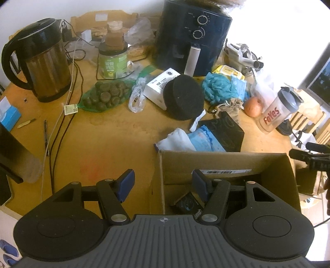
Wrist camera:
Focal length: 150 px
Report the point-to-point distance between the cardboard box at (224, 159) and the black sponge at (183, 96).
[a] 0.148 m
[b] 0.333 m
[c] 0.222 m
=> c
Report the point-to-point distance between the white carton at (158, 84) and the blue cloth at (204, 138).
[a] 0.137 m
[b] 0.201 m
=> b
Report the point-to-point distance between the white cloth at (177, 140) and the black cloth at (223, 131).
[a] 0.249 m
[b] 0.364 m
[c] 0.116 m
[d] 0.170 m
=> d
Report the point-to-point distance between pixel (90, 84) and pixel (155, 46).
[a] 0.285 m
[b] 0.145 m
=> a
